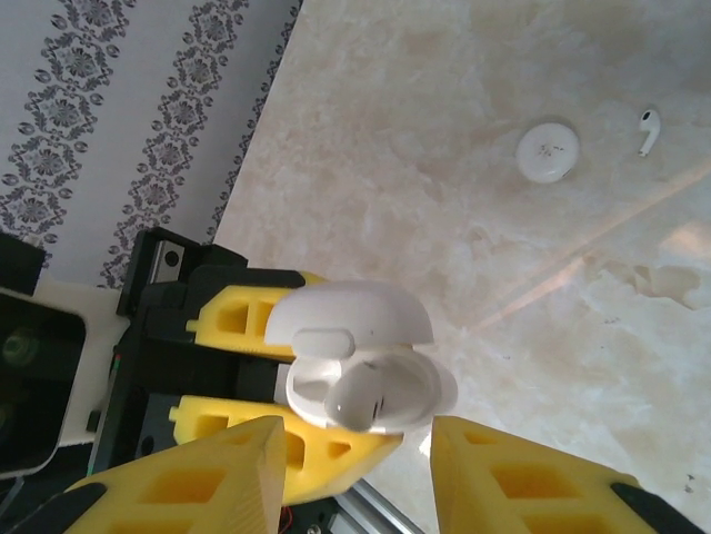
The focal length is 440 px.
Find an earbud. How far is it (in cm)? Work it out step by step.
Pixel: (650, 122)
Edge pixels: (649, 109), (649, 151)
Apparent size = 151 − 109 = 42 px
Real size ≈ 3.1 cm
Depth = focal length × real size ÷ apparent size = 440 × 3.1 ÷ 42 = 32.5 cm
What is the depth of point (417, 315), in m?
0.112
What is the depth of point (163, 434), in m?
0.132
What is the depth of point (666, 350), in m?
0.305
